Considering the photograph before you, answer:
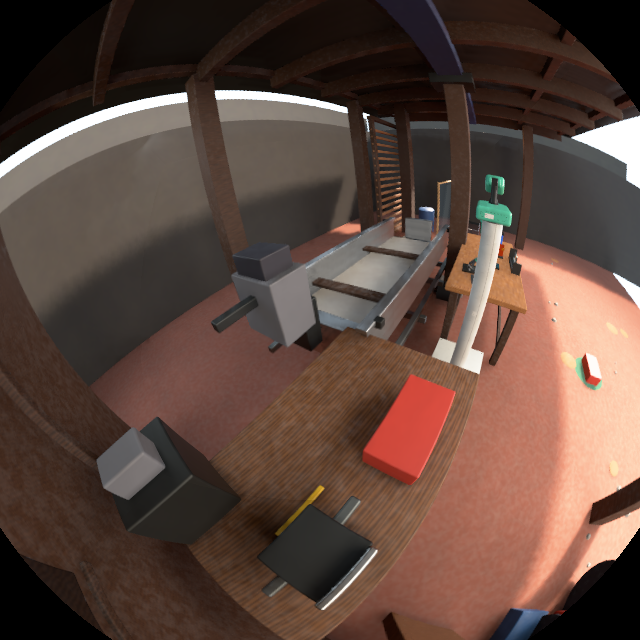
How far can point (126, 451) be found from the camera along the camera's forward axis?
397 mm

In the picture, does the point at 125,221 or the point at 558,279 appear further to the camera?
the point at 558,279

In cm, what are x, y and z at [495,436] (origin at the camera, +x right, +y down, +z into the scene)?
(145.6, 96.7, 134.0)

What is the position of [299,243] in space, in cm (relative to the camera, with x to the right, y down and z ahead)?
(-51.1, -190.6, 549.6)

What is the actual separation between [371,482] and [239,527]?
0.533m

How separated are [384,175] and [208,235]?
22.005 feet

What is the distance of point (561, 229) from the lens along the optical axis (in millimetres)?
3870

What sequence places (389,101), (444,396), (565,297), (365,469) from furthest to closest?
(389,101) > (565,297) > (444,396) > (365,469)

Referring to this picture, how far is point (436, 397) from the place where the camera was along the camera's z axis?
0.797 meters

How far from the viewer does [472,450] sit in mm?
1321

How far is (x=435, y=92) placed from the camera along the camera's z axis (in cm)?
225.3

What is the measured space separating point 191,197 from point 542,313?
5938mm

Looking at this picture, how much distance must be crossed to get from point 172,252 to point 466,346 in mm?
4128

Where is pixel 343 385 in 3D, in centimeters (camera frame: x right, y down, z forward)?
(11.4, 31.8, 108.0)

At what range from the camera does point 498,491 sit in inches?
38.59

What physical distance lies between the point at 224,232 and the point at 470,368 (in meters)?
2.871

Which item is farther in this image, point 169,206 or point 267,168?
point 267,168

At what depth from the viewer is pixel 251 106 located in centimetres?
349.6

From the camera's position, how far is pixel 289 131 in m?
3.993

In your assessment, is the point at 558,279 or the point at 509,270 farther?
the point at 558,279

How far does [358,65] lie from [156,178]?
3512 mm

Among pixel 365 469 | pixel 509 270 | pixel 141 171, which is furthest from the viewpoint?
pixel 141 171

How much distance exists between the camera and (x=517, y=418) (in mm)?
1382
